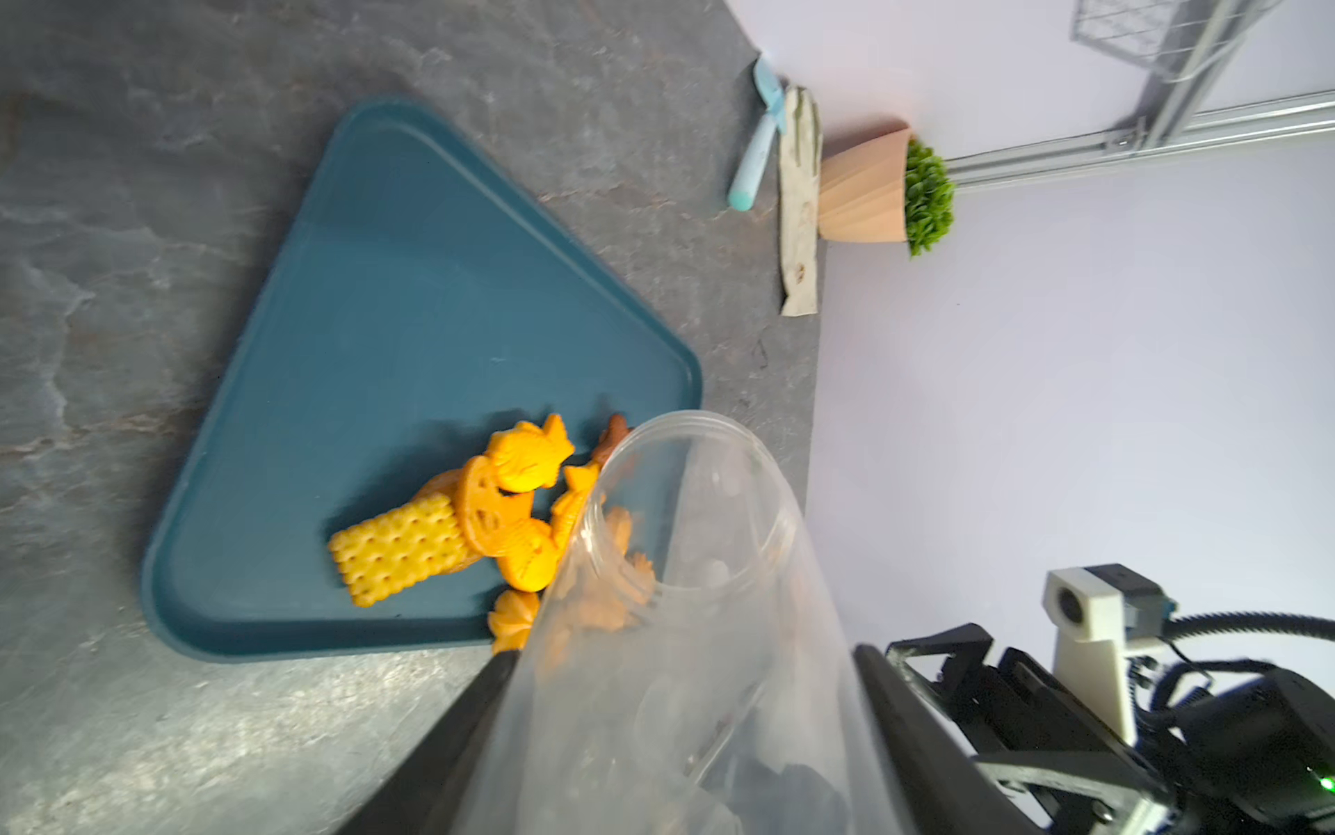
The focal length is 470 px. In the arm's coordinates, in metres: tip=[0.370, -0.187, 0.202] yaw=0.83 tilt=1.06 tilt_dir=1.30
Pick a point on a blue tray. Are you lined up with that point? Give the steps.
Blue tray: at (438, 323)
Where the gripper would land if lowered straight down: (305, 531)
Error right in the picture ≈ 0.055 m
Error up in the picture ≈ 0.083 m
Picture right, in the arm's axes = (cos(yaw), sin(yaw)) = (cos(0.83), sin(0.83)) = (0.675, 0.738)
Picture up, in the arm's axes = (-sin(yaw), cos(yaw)) = (-0.738, 0.675)
Move = error right × picture right + error up × picture up = 0.055 × (0.675, 0.738) + 0.083 × (-0.738, 0.675) = (-0.024, 0.097) m
New position = tip + move = (0.370, -0.187) + (-0.024, 0.097) = (0.346, -0.090) m
Distance to move = √((-0.024)² + 0.097²) = 0.100 m
Lined up (within 0.02 m)? 0.100 ≥ 0.02, so no
